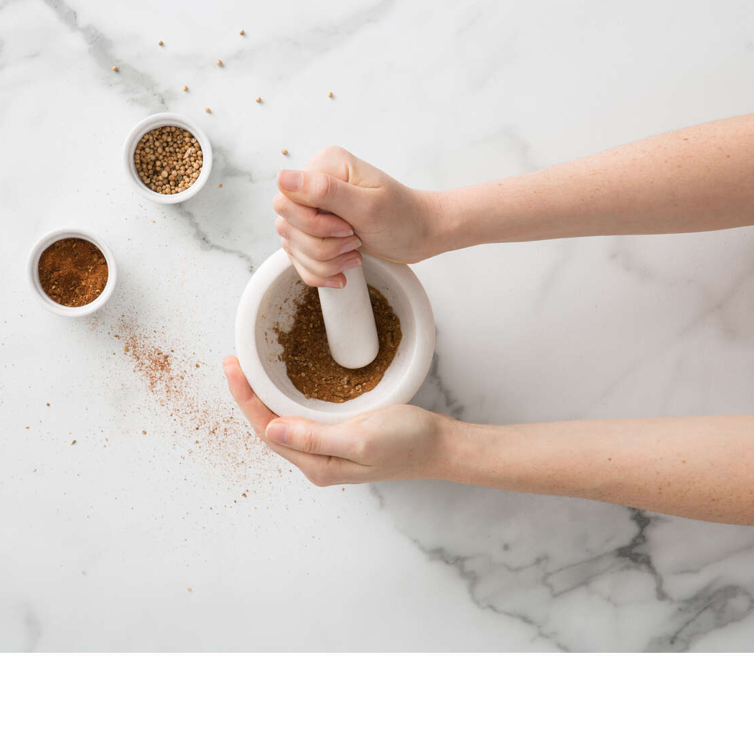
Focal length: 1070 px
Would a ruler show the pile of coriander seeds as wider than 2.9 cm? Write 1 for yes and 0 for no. 1
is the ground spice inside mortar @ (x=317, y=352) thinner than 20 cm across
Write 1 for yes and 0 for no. 1
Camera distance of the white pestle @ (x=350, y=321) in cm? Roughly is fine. The depth is 81 cm.
